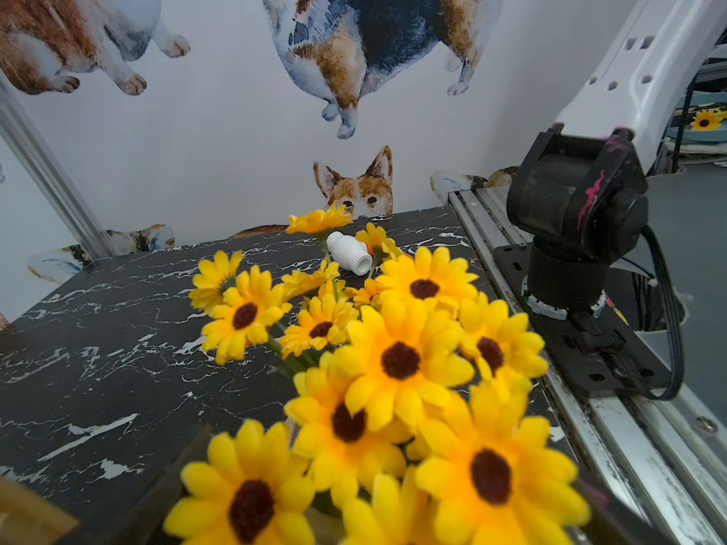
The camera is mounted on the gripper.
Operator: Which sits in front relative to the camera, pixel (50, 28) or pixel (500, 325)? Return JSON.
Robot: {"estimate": "pixel (500, 325)"}
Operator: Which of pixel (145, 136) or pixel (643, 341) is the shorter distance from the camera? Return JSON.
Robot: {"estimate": "pixel (643, 341)"}
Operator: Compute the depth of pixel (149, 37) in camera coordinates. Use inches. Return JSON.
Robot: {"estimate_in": 17.9}
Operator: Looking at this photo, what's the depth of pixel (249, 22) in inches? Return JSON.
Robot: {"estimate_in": 17.3}
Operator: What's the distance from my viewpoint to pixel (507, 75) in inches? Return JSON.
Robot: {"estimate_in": 18.3}
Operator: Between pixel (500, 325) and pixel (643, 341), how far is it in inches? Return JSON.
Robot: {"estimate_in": 9.5}
